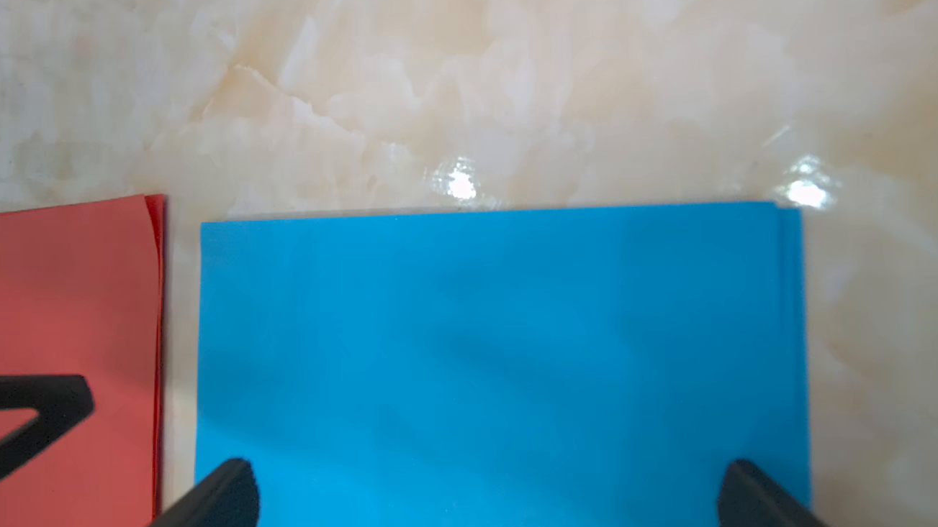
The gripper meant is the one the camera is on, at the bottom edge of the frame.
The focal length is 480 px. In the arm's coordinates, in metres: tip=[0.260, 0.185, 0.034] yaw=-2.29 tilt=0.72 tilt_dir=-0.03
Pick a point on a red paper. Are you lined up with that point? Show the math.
Red paper: pixel (74, 298)
Going straight down, the gripper lands at: (541, 458)
Error right in the picture: about -0.248 m
Error up in the picture: about 0.025 m
Picture right, in the arm's axes = (cos(yaw), sin(yaw)) = (cos(-2.29), sin(-2.29)) = (-0.659, -0.752)
Picture up, in the arm's axes = (-sin(yaw), cos(yaw)) = (0.752, -0.659)
Move = error right * picture right + error up * picture up = -0.248 * (-0.659, -0.752) + 0.025 * (0.752, -0.659) = (0.182, 0.170) m
Target = tip + move = (0.260, 0.185) + (0.182, 0.170) = (0.442, 0.355) m
Distance to move = sqrt(0.182^2 + 0.170^2) = 0.249 m
Lined up (within 0.02 m)? 0.249 >= 0.02, so no
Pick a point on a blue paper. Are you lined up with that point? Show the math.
Blue paper: pixel (492, 391)
Going straight down, the gripper lands at: (541, 458)
Error right in the picture: about -0.014 m
Error up in the picture: about 0.013 m
Picture right, in the arm's axes = (cos(yaw), sin(yaw)) = (cos(-2.29), sin(-2.29)) = (-0.659, -0.752)
Picture up, in the arm's axes = (-sin(yaw), cos(yaw)) = (0.752, -0.659)
Move = error right * picture right + error up * picture up = -0.014 * (-0.659, -0.752) + 0.013 * (0.752, -0.659) = (0.019, 0.002) m
Target = tip + move = (0.260, 0.185) + (0.019, 0.002) = (0.279, 0.187) m
Distance to move = sqrt(0.019^2 + 0.002^2) = 0.019 m
Lined up (within 0.02 m)? 0.019 < 0.02, so yes
